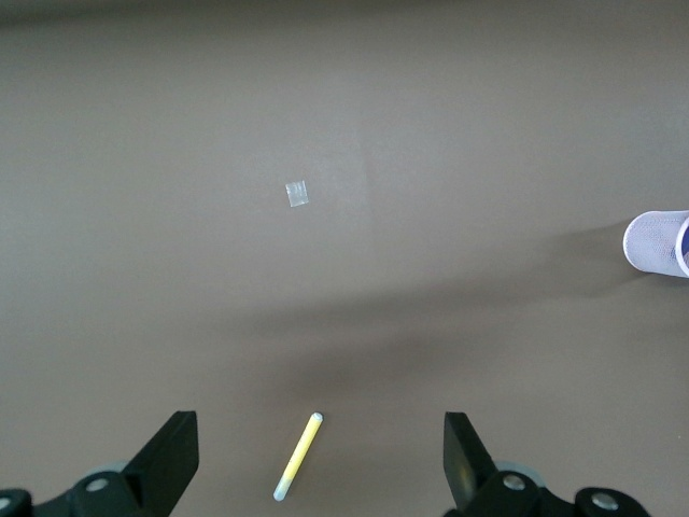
Q1. Please identify which of pixel (525, 497) and the yellow pen at pixel (299, 458) is nearest the camera.
A1. pixel (525, 497)

Q2. Estimate the distance from the camera to pixel (532, 192). Measure in cm. Round it. Number only.
A2. 54

Q3. How far is the yellow pen at pixel (299, 458) from pixel (322, 402)? Measure in cm. Round it. Number only.
A3. 8

Q4. Distance of pixel (500, 275) from the lens? Measure in cm. Round it. Number only.
A4. 55

